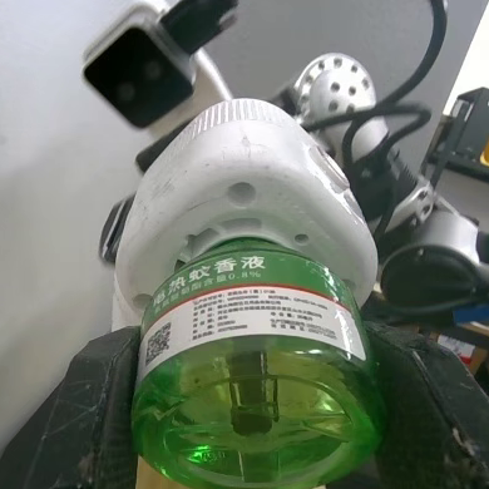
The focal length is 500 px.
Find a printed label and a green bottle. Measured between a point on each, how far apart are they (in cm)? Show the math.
Printed label: pixel (241, 310), depth: about 7.6 cm
Green bottle: pixel (275, 369), depth: about 7.2 cm
Gap in the image plane: about 1.0 cm
Depth gap = 7.6 - 7.2 = 0.4 cm
Total distance = sqrt(gap in the image plane^2 + depth gap^2) = sqrt(1.0^2 + 0.4^2) = 1.1 cm
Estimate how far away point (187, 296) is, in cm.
8.2
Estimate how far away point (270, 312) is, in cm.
7.5
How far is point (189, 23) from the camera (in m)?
0.21
